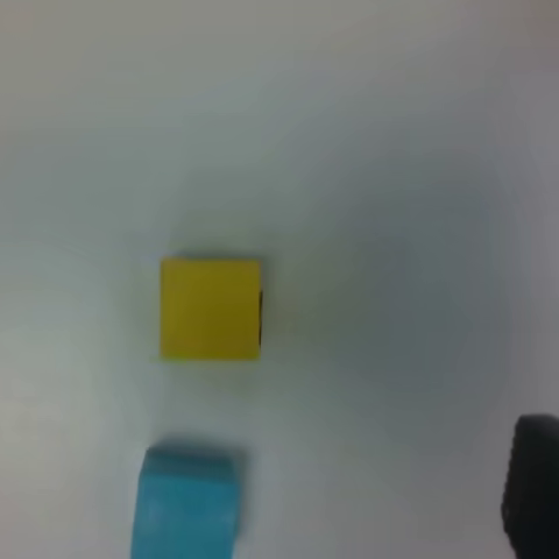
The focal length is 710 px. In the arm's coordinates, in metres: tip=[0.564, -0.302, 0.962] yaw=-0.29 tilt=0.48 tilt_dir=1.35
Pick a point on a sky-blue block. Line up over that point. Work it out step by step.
Sky-blue block: pixel (188, 492)
Where the gripper would land: (196, 385)
Offset right in the image ≈ -0.004 m
Offset up in the image ≈ -0.040 m
Image right, in the arm's axes = (cos(yaw), sin(yaw)) = (cos(-0.29), sin(-0.29)) = (0.958, -0.286)
Image up, in the arm's axes = (-sin(yaw), cos(yaw)) = (0.286, 0.958)
Move = offset right × image right + offset up × image up = -0.004 × (0.958, -0.286) + (-0.040) × (0.286, 0.958) = (-0.015, -0.037) m
Target = tip + move = (0.564, -0.302) + (-0.015, -0.037) = (0.549, -0.339) m
Distance to move = √((-0.015)² + (-0.037)²) = 0.040 m
Lined up to begin with (within 0.02 m)? 0.040 ≥ 0.02, so no
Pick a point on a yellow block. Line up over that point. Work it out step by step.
Yellow block: pixel (211, 313)
Where the gripper would land: (196, 385)
Offset right in the image ≈ 0.006 m
Offset up in the image ≈ 0.030 m
Image right, in the arm's axes = (cos(yaw), sin(yaw)) = (cos(-0.29), sin(-0.29)) = (0.958, -0.286)
Image up, in the arm's axes = (-sin(yaw), cos(yaw)) = (0.286, 0.958)
Move = offset right × image right + offset up × image up = 0.006 × (0.958, -0.286) + 0.030 × (0.286, 0.958) = (0.014, 0.027) m
Target = tip + move = (0.564, -0.302) + (0.014, 0.027) = (0.578, -0.275) m
Distance to move = √(0.014² + 0.027²) = 0.030 m
Lined up to begin with (within 0.02 m)? 0.030 ≥ 0.02, so no
